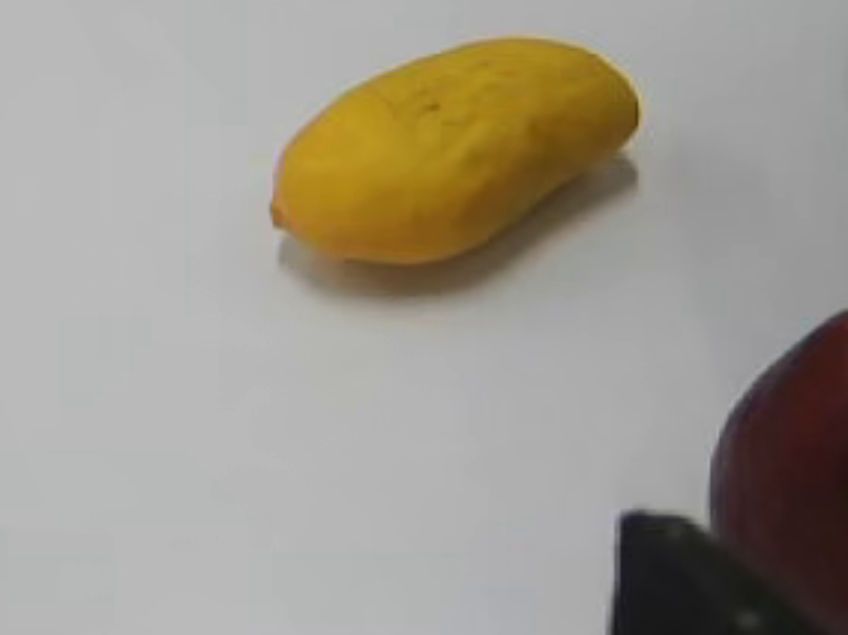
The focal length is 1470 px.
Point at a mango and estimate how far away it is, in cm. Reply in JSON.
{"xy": [444, 148], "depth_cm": 43.7}
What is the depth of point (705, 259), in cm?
46.6
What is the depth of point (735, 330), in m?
0.446
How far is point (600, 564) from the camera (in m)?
0.395
